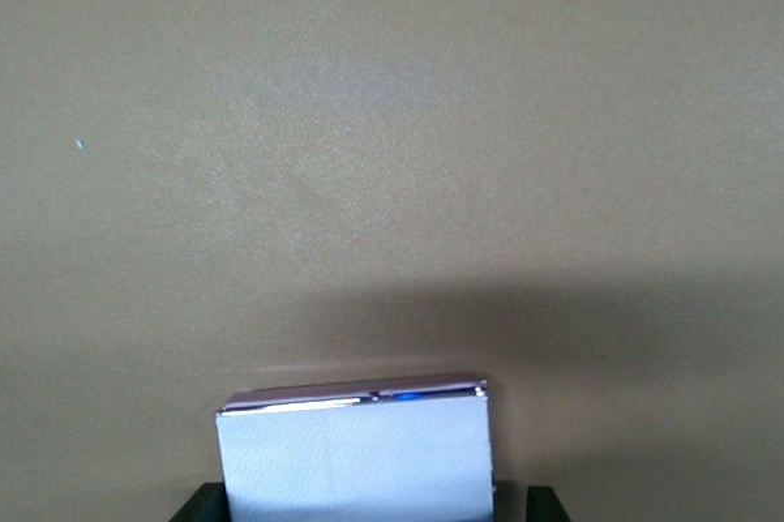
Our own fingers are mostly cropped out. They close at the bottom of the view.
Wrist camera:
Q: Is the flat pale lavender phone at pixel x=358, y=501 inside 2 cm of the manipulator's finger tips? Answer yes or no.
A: No.
